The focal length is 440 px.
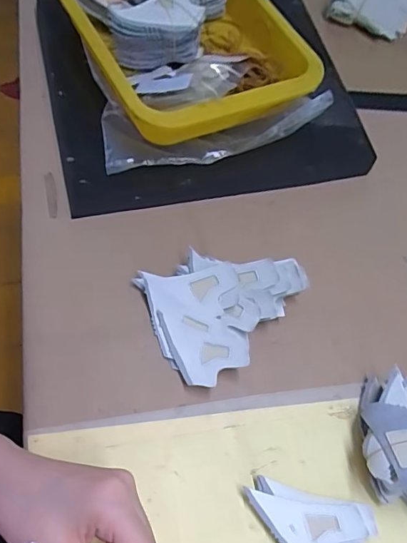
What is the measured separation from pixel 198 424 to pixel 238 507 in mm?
70

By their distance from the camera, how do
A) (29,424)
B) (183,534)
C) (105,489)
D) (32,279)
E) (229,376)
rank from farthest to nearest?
(32,279)
(229,376)
(29,424)
(183,534)
(105,489)

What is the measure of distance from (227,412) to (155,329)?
93 millimetres

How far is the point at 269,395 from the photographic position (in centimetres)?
35.8

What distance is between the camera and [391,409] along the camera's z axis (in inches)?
12.98

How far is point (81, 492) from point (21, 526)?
0.142 ft

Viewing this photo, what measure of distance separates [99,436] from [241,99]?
0.320m

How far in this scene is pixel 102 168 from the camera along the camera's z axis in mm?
445

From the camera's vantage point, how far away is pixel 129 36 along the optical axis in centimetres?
47.7

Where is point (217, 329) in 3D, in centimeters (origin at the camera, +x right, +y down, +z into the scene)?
(1.0, 5.4, 37.6)

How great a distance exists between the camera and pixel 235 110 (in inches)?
17.55

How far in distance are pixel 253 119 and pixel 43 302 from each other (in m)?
0.268

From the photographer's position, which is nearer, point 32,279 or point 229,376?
point 229,376

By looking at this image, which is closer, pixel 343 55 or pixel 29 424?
pixel 29 424

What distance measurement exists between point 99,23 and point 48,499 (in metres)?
0.477

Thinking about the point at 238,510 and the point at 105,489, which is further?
the point at 238,510

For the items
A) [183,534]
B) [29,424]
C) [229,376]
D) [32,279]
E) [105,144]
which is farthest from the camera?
[105,144]

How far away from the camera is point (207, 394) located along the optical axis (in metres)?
0.350

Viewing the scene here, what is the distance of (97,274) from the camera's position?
1.344 ft

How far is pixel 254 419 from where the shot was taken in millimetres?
343

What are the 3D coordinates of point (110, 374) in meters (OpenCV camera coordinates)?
(-0.079, 0.089, 0.358)

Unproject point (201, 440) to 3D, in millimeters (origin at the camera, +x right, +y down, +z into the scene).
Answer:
(-2, 134, 326)

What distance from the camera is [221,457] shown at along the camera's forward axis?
321 millimetres
